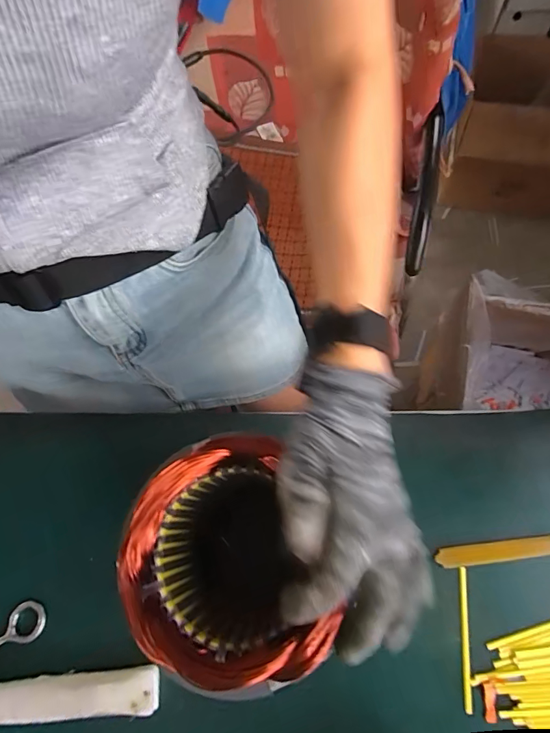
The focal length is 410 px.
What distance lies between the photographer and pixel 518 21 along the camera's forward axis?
1.093 meters

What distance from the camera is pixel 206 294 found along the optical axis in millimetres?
411

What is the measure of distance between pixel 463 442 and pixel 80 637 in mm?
414

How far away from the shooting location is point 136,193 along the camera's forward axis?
0.251m

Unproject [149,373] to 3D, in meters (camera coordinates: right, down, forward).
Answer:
(-0.135, 0.007, 0.444)

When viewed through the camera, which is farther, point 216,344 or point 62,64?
point 216,344

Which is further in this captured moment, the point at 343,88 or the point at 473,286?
the point at 473,286

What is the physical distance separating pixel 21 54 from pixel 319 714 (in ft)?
1.748

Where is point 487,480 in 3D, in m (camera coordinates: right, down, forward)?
(0.210, 0.113, 0.408)

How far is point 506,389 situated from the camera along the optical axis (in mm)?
975

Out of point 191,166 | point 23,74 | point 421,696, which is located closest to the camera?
point 23,74

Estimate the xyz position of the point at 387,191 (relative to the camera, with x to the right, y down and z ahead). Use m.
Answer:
(0.077, -0.120, 0.283)

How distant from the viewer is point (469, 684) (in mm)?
349

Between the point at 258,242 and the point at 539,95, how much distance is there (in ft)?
4.316

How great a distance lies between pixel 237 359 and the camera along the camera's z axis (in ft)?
1.642

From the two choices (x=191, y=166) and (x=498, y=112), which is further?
(x=498, y=112)

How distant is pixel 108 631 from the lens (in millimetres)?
393

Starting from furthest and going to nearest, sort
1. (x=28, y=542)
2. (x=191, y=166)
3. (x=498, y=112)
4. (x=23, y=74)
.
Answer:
(x=498, y=112), (x=28, y=542), (x=191, y=166), (x=23, y=74)

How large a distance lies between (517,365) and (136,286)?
97.9cm

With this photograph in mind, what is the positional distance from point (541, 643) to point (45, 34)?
0.513m

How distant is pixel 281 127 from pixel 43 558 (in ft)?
2.756

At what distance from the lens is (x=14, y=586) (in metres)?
0.405

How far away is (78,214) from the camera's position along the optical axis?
0.234 m
